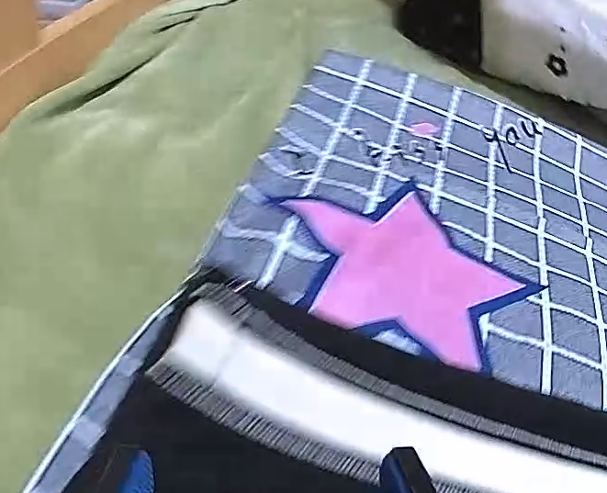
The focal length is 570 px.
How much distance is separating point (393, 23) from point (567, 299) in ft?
1.629

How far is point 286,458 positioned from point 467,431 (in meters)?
0.085

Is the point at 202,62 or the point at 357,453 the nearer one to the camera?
the point at 357,453

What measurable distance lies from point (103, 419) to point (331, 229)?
0.184 meters

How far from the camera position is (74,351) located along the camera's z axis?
0.790 ft

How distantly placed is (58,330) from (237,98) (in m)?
0.264

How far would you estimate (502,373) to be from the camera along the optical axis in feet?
0.947

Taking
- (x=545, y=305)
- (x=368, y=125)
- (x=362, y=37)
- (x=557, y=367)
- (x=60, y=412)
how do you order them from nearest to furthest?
1. (x=60, y=412)
2. (x=557, y=367)
3. (x=545, y=305)
4. (x=368, y=125)
5. (x=362, y=37)

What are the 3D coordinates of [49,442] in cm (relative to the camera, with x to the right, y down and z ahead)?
(-10.2, 7.7, 20.2)

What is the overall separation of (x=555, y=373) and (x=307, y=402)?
0.159 meters

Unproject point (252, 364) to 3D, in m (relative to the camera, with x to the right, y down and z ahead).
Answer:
(-0.021, 0.048, 0.230)

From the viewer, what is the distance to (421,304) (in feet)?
1.035

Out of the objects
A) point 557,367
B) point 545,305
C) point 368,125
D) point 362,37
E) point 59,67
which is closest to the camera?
point 557,367

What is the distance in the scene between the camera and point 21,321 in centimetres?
24.6

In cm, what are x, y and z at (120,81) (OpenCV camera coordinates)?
(-14.9, -14.1, 44.3)

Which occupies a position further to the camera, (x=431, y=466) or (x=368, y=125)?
(x=368, y=125)

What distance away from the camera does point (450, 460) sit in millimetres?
224

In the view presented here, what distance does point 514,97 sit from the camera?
0.603 metres

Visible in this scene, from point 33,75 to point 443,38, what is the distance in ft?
1.563

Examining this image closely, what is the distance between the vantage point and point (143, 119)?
404 millimetres

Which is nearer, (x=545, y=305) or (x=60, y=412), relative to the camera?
(x=60, y=412)

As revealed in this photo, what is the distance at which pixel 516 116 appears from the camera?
0.495 meters

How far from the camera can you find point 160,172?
36.0cm
